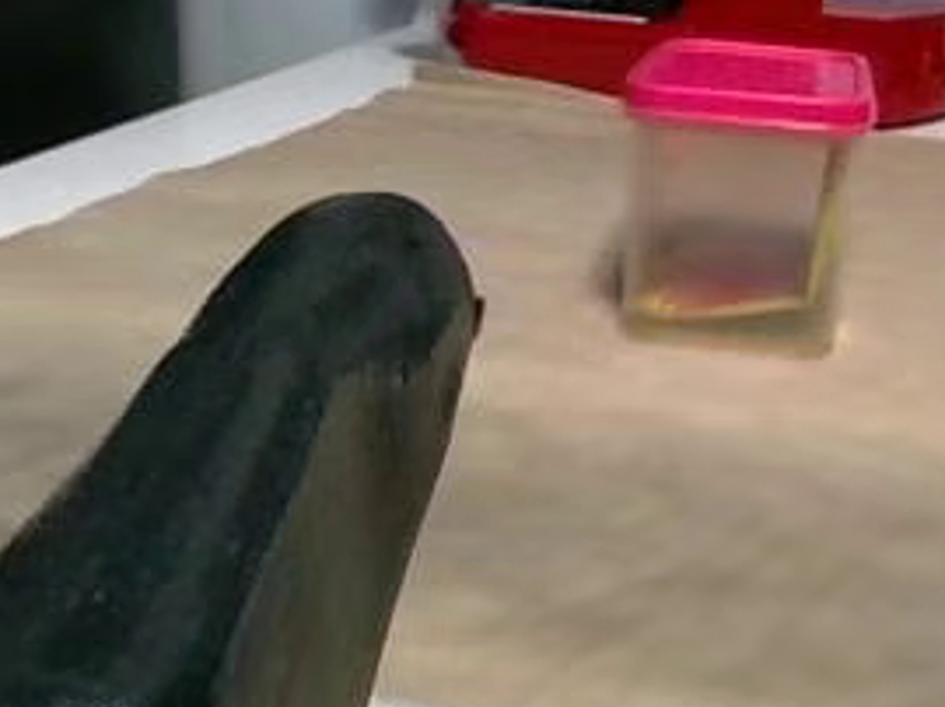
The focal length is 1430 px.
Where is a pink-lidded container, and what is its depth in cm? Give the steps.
Pixel: (743, 183)
Endpoints: (627, 184), (840, 194)
Span in the image = √((840 - 627)² + (194 - 184)²) = 213 px
Real span ≈ 5.4 cm
Depth = focal length · real span / span in the image = 1430 · 5.4 / 213 = 36.3 cm
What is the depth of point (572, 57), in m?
0.689
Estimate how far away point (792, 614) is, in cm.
32.6
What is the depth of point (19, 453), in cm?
36.2
